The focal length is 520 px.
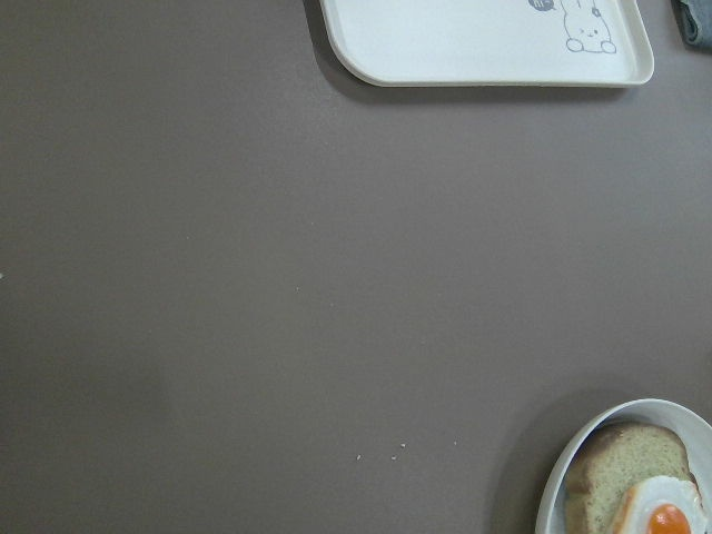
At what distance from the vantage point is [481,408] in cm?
32.0

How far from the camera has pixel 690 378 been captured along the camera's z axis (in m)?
0.401

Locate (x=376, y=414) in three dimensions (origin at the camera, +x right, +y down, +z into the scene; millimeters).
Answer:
(11, 82, 292)

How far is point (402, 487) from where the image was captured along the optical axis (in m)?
0.289

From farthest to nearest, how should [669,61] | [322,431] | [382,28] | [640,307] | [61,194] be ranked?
1. [669,61]
2. [640,307]
3. [382,28]
4. [322,431]
5. [61,194]

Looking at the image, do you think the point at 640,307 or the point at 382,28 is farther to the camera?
the point at 640,307

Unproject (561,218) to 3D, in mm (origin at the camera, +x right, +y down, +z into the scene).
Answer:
(151, -38, 382)

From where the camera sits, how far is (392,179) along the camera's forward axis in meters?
0.329

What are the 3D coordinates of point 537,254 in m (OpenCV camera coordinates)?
(0.128, -0.011, 0.365)

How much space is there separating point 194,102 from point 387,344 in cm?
17.5

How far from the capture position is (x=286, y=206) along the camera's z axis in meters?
0.297

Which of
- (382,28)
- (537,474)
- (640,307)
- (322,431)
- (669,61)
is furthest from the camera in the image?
(669,61)

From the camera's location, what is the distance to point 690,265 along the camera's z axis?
0.430 meters

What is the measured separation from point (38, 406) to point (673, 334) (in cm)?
42.8

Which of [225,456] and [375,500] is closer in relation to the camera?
[225,456]

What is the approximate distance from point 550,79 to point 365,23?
0.151m

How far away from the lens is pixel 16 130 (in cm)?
24.8

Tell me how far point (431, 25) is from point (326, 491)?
1.029 ft

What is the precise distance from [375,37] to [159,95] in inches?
5.86

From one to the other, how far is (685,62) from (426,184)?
33.8 cm

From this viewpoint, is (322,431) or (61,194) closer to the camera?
(61,194)

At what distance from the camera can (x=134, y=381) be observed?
24.7 centimetres

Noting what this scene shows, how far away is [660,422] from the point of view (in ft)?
1.157
